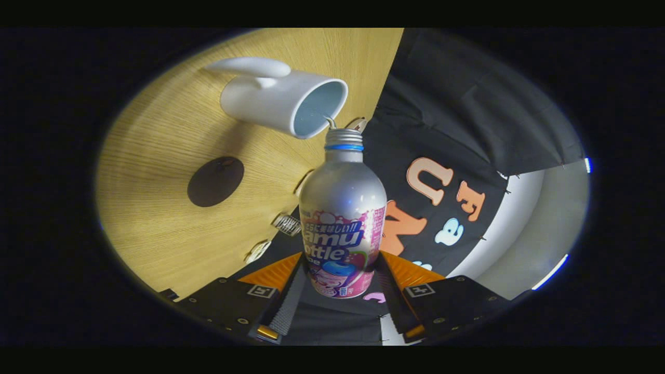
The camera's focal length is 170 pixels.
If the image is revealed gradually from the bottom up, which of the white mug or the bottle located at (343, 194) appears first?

The bottle.

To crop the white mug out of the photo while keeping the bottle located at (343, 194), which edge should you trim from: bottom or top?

Top.

